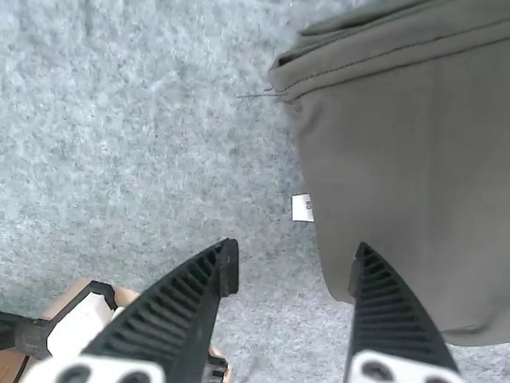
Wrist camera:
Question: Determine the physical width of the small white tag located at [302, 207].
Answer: About 11 mm, judging by the image.

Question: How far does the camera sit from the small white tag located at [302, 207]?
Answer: It's 196 mm away.

